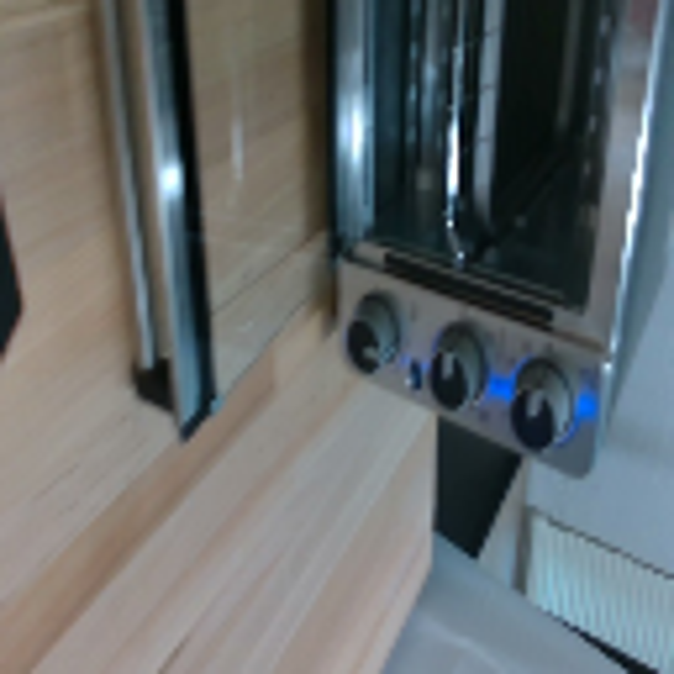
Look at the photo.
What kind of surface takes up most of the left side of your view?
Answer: A light wooden surface
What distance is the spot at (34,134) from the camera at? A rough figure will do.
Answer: 29 cm
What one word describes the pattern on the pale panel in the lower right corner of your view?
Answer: Striped
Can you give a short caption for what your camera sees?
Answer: Toaster oven with its glass door open
